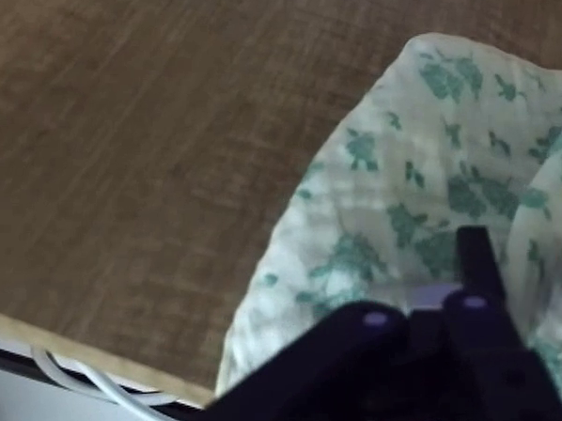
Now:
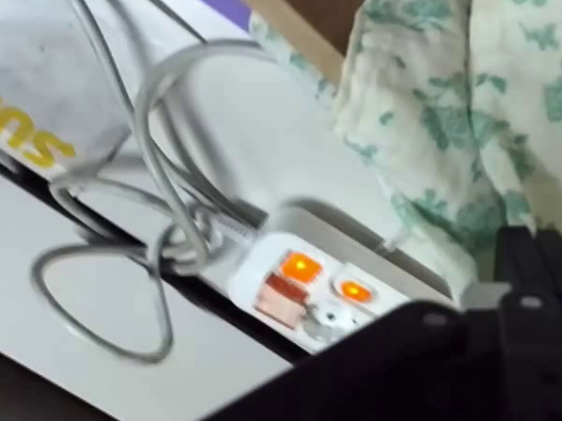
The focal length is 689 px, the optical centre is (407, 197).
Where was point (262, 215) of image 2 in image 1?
out of view
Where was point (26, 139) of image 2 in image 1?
out of view
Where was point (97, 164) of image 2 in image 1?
out of view
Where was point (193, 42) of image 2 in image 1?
hidden
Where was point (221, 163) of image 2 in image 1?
hidden
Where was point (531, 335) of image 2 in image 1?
on the gripper
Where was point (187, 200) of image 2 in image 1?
out of view
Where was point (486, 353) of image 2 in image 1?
on the gripper
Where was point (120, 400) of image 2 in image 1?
out of view
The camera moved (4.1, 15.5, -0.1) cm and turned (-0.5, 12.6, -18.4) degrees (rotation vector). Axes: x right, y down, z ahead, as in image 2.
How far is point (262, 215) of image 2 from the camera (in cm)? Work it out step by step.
Match in image 1: out of view, so can't triangulate
Estimated depth ≈ 49.4 cm
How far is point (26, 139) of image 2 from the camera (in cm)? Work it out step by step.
Match in image 1: out of view, so can't triangulate
Estimated depth ≈ 46.4 cm
